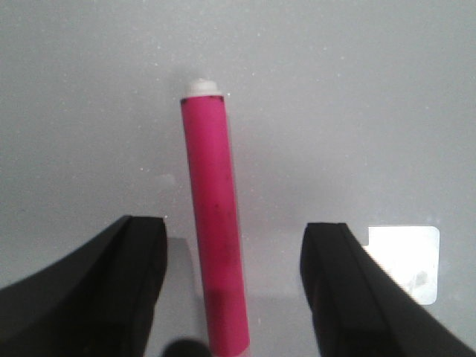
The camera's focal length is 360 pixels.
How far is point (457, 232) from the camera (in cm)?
14.2
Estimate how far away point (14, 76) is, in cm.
13.8
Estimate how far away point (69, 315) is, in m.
0.07
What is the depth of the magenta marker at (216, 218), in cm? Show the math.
Actual span ≈ 1.5 cm
Opposite edges: (195, 221), (237, 216)
Span in the image = sqrt((237 - 195)^2 + (221 - 216)^2) = 42 px
Distance from the camera = focal length * actual span / span in the image = 360 * 1.5 / 42 = 12.9 cm
